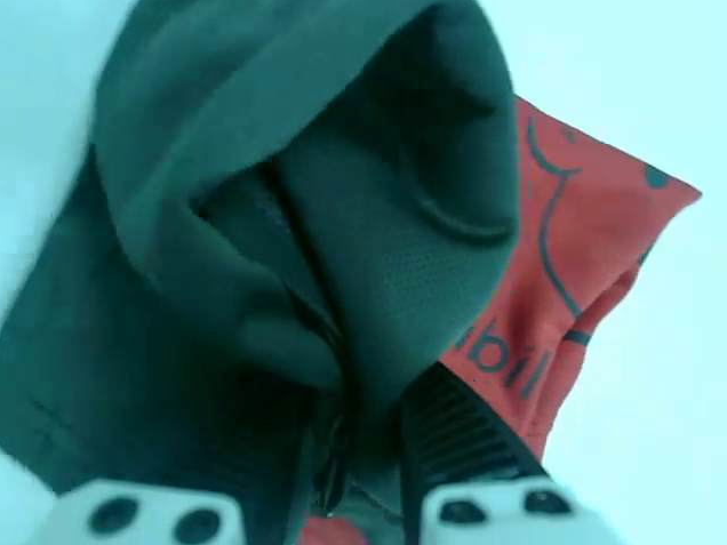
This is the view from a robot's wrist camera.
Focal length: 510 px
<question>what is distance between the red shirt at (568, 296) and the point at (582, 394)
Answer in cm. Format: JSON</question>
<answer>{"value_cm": 10.0}</answer>
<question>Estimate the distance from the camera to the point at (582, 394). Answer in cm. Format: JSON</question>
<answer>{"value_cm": 24.5}</answer>
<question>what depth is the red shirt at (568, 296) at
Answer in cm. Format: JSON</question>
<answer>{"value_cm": 16.8}</answer>
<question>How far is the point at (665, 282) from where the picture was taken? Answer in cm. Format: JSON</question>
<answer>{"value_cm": 24.3}</answer>
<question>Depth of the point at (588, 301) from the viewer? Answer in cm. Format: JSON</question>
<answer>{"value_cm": 16.9}</answer>
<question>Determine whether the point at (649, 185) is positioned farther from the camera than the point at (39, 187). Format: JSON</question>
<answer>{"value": false}</answer>
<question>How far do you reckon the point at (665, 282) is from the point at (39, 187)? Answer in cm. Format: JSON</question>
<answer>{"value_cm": 27.3}</answer>
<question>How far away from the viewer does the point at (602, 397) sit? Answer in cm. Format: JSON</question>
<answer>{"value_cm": 24.7}</answer>
